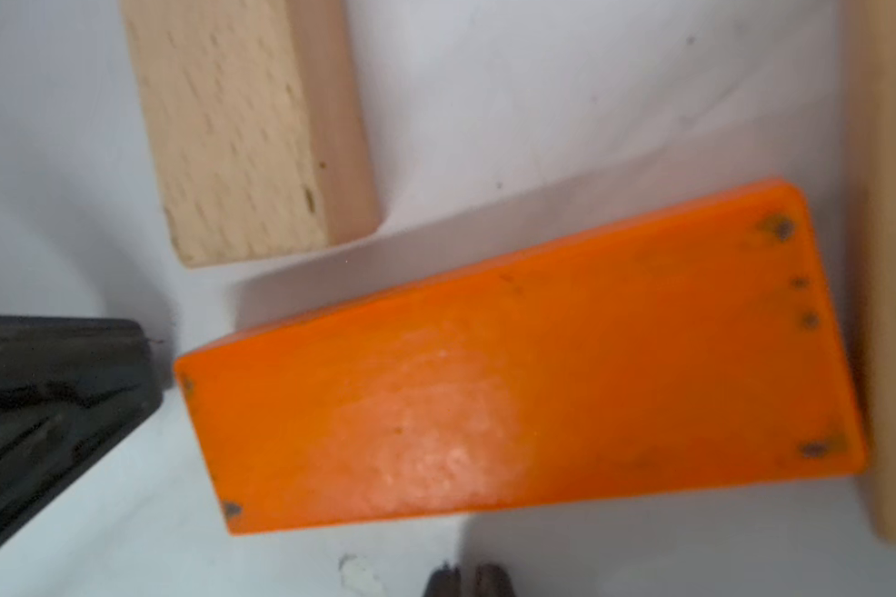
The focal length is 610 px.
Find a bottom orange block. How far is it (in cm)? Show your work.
Position in the image: (517, 372)
Opposite edges: (484, 261), (548, 504)
Size in the image = √((548 − 484)² + (504 − 261)²) = 251 px
True size ≈ 3.0 cm
Depth = focal length × true size / size in the image = 610 × 3.0 / 251 = 7.3 cm
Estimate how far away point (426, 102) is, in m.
0.086
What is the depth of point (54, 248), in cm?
12.1
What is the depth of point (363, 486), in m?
0.087
